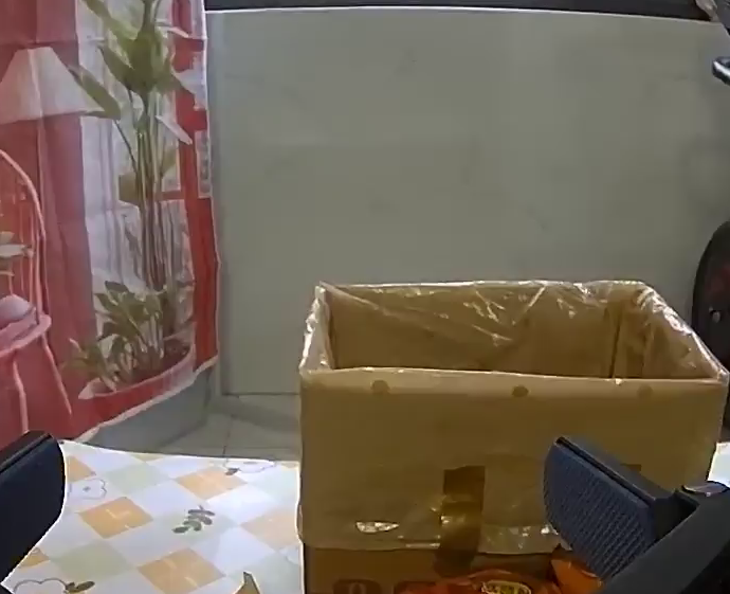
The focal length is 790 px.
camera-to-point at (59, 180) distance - 1.31 m
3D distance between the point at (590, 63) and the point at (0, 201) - 1.40 m
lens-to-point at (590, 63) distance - 1.85 m
